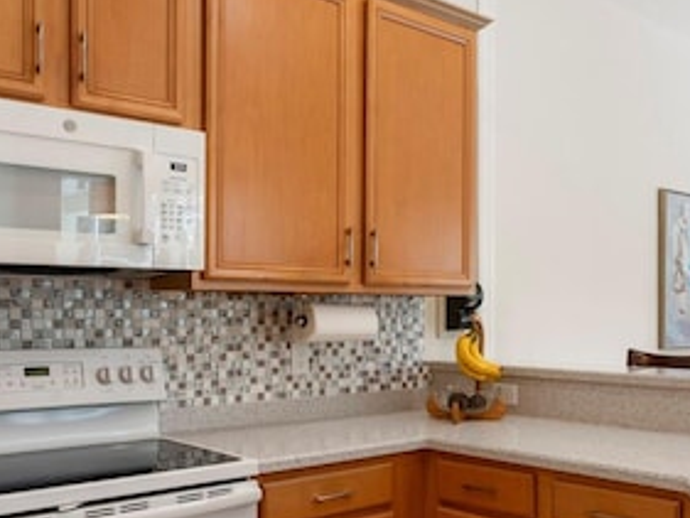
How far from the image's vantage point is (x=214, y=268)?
2.43 m

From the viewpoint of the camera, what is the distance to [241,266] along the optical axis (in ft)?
8.18

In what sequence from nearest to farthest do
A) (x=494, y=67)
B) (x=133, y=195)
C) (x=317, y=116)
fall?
(x=133, y=195) → (x=317, y=116) → (x=494, y=67)

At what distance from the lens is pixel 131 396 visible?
250 cm

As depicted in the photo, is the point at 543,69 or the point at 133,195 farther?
the point at 543,69

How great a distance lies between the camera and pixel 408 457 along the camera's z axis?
2530 millimetres

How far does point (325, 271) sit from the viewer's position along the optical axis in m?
2.68

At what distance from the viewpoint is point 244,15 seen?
2.55 metres

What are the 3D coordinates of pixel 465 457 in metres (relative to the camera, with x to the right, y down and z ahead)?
(0.37, 0.60, 2.45)

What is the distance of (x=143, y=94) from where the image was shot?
2.35 metres

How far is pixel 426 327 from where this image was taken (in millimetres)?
3298

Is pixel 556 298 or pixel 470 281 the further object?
pixel 556 298

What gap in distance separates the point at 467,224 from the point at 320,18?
2.90 ft

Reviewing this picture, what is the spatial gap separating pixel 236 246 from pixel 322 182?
0.38 m

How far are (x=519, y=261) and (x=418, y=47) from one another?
1109 mm

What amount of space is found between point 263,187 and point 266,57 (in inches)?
15.4

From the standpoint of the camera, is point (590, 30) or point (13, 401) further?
point (590, 30)

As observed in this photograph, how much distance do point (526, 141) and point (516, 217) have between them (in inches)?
13.7

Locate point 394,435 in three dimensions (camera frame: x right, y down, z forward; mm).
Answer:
(159, 554, 2578)

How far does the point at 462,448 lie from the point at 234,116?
3.88ft

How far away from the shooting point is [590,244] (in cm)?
394

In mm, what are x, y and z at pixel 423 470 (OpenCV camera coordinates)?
(250, 659, 2555)

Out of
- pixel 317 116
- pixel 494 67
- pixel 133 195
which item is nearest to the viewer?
pixel 133 195
